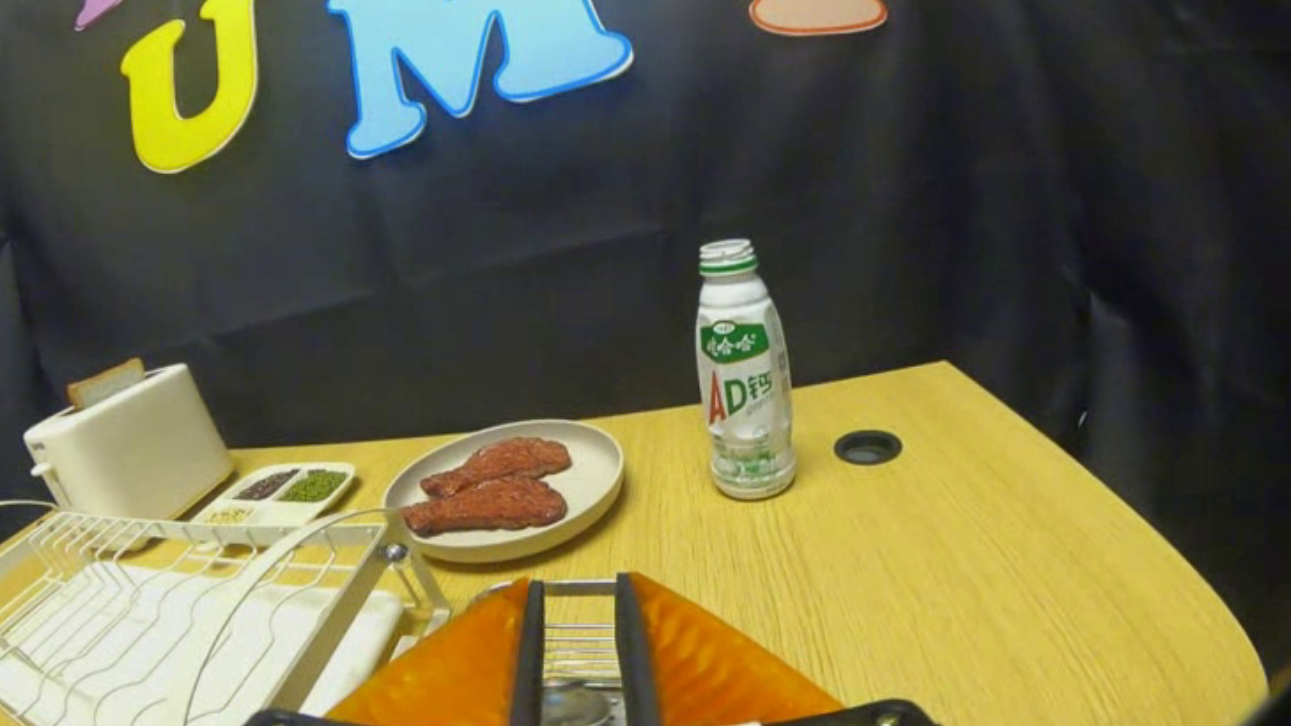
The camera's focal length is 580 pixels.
**Question:** For a grab at the centre of this view, which way should the robot correct to get the boxy white toaster, right or left?
[A] right [B] left
**Answer:** [B]

**Question:** A hand sweeping in sideways from the right side of the frame would come level with which one first, the boxy white toaster or the white bottle at pixel column 741, row 335?
[A] the boxy white toaster [B] the white bottle
**Answer:** [B]

**Question:** In a NumPy image array indexed as img[row, col] with row 0 at the top, is the row index of the white bottle at pixel column 741, row 335 larger than that of the boxy white toaster?
[A] no [B] yes
**Answer:** [A]

